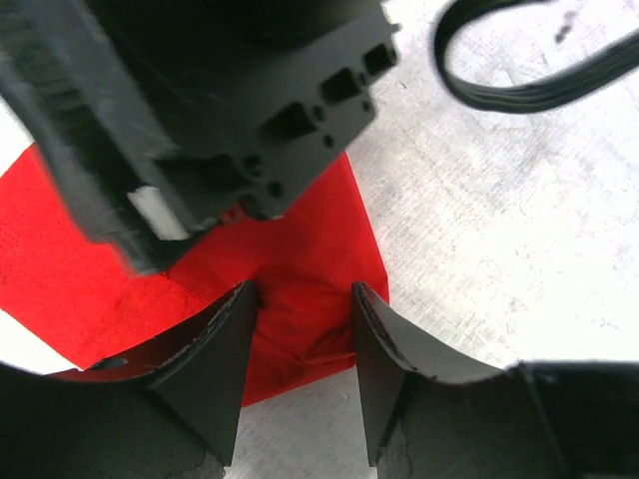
Q1. The point at (263,126) — depth?
A1. 3 inches

Q2. The point at (311,425) and the point at (270,92): which is further from the camera?
A2. the point at (311,425)

Q3. How far away from the viewer does the point at (87,302) sit?
A3. 6 inches

Q4. Straight-line distance, the point at (87,302) to the point at (311,425)?
A4. 4 inches

Q5. Could you check if the point at (467,331) is closer to the camera than 13 inches?
A5. yes

